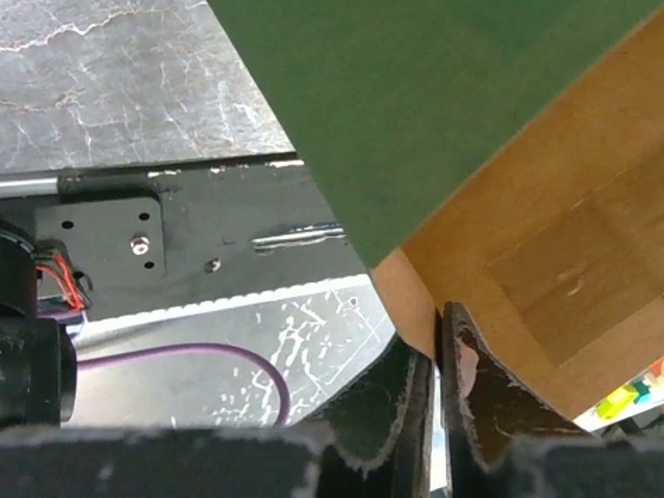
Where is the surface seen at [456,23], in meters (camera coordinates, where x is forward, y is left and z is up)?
(0.098, -0.021, 0.037)

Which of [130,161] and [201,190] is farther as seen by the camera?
[201,190]

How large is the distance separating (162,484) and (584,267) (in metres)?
0.149

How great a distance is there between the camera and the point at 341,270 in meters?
0.489

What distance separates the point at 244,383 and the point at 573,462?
0.533 m

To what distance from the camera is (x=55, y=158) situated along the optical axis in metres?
0.361

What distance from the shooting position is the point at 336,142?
4.11 inches

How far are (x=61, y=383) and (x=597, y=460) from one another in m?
0.292

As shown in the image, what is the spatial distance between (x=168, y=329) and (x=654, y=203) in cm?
38.3

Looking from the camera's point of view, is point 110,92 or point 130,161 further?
point 130,161

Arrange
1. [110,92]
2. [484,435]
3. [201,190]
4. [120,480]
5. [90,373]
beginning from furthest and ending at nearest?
[90,373]
[201,190]
[110,92]
[484,435]
[120,480]

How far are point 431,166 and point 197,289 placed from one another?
375 mm

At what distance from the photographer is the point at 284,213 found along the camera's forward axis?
0.435 meters

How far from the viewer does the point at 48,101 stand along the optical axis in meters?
0.338

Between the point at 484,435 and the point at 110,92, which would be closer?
the point at 484,435

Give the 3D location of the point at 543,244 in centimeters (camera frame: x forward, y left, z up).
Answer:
(16.9, -6.1, 0.1)

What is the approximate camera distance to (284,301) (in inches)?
19.42

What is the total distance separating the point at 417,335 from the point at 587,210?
83 mm

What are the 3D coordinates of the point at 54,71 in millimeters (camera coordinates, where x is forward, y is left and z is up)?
(329, 135, 89)

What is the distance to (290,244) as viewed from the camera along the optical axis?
1.482 ft

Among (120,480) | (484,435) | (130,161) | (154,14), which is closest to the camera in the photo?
(120,480)

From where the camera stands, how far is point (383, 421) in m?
0.078

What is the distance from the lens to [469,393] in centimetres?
8.7
